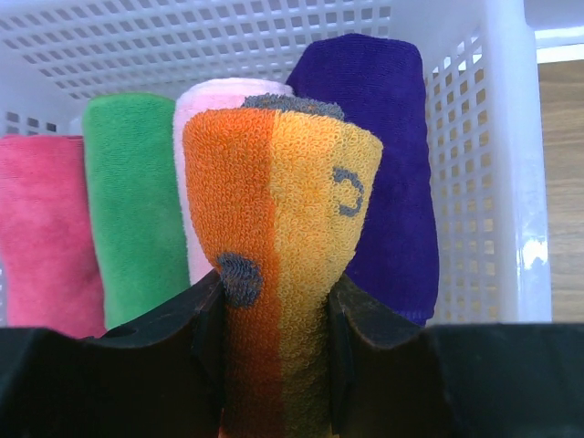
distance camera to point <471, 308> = 17.4 centimetres.
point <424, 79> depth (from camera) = 20.5 centimetres.
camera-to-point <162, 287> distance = 21.2 centimetres.
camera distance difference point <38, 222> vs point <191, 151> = 12.5 centimetres.
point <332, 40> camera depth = 19.4 centimetres.
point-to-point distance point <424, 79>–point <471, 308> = 12.9 centimetres.
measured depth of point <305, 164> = 8.7 centimetres.
